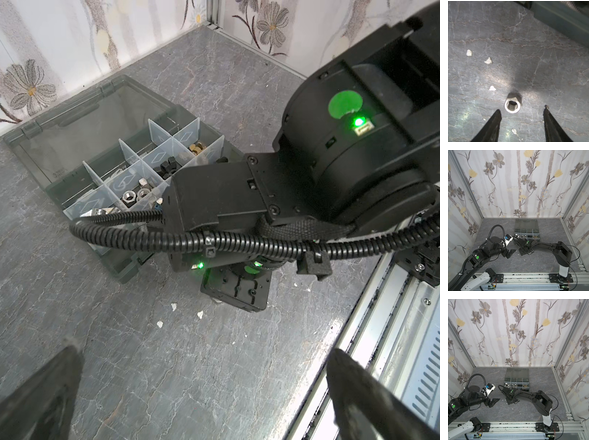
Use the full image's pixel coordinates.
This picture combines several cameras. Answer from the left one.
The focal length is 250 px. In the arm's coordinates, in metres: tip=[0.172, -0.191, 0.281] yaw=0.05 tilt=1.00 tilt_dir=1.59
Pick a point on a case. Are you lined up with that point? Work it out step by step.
Case: pixel (125, 272)
Where the gripper would land if lowered vertically: (193, 368)
Error right in the image ≈ -0.098 m
Error up in the image ≈ 0.111 m
Image right, in the arm's axes = (cos(yaw), sin(yaw)) = (cos(0.05), sin(0.05)) = (0.999, 0.050)
Image up, in the arm's axes = (-sin(yaw), cos(yaw)) = (-0.050, 0.999)
Move = error right × image right + error up × image up = -0.098 × (0.999, 0.050) + 0.111 × (-0.050, 0.999) = (-0.103, 0.106) m
New position = tip + move = (0.172, -0.191) + (-0.103, 0.106) = (0.069, -0.085) m
Distance to move = √((-0.103)² + 0.106²) = 0.148 m
Lined up (within 0.02 m)? 0.148 ≥ 0.02, so no
